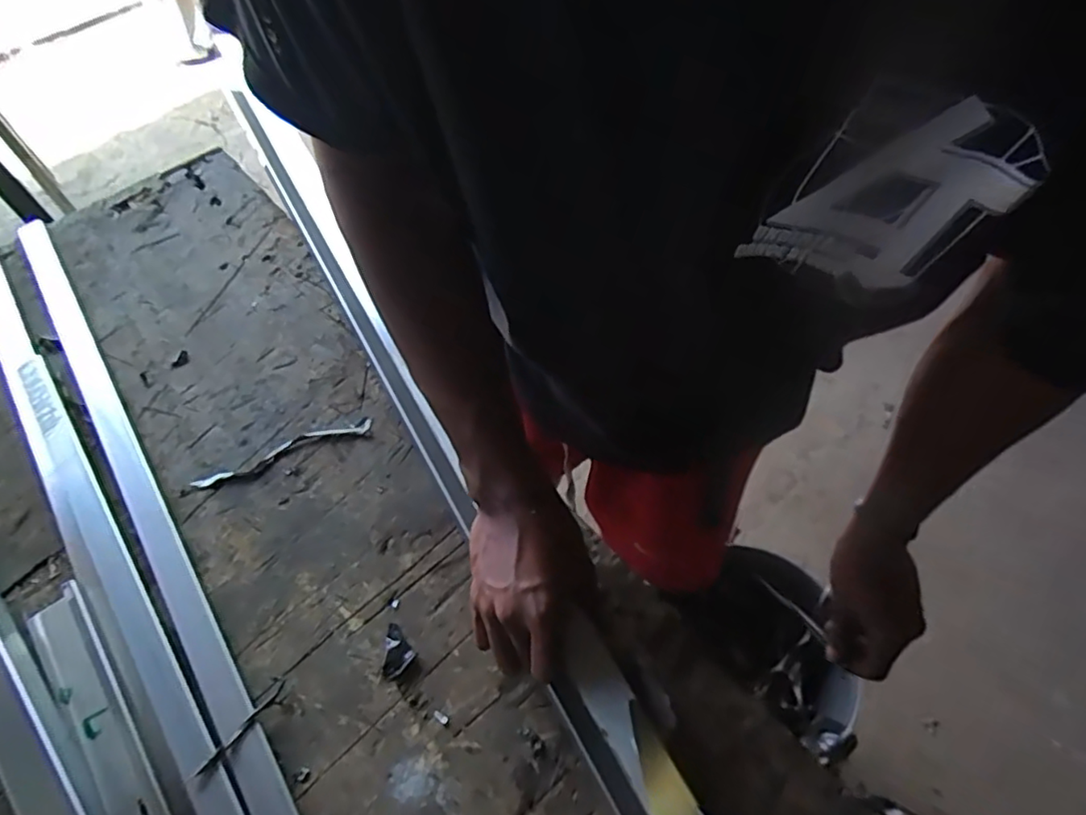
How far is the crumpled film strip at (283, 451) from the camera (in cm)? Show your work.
Endpoints: (184, 491), (371, 421)
Real span ~ 18.6 cm
Apparent span = sqrt((371 - 184)**2 + (491 - 421)**2) = 200 px
Focal length ~ 620 px
Distance = focal length * real span / apparent span = 620 * 18.6 / 200 = 57.7 cm
